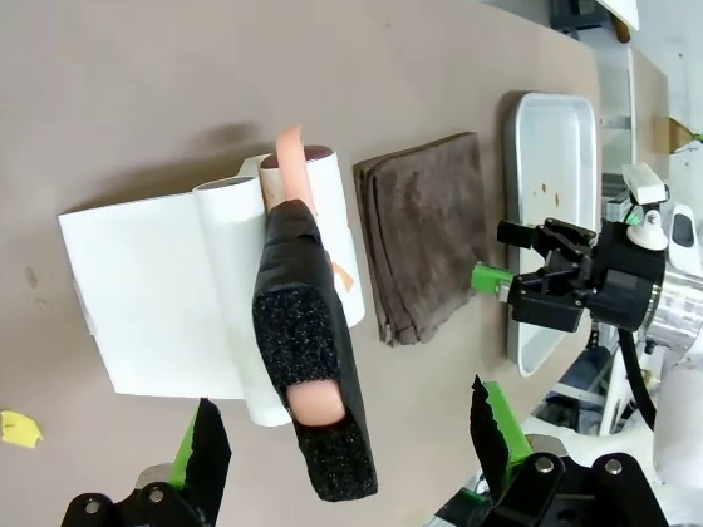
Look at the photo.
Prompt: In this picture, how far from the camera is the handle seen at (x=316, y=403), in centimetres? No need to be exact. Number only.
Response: 13

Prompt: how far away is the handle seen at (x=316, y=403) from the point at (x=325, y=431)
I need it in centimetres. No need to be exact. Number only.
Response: 1

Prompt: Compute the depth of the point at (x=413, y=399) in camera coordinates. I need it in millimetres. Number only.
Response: 434

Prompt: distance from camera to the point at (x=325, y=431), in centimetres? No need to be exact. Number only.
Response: 13

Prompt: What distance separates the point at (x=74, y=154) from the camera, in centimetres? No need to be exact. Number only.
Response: 19

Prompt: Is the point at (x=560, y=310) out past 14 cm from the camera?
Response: Yes

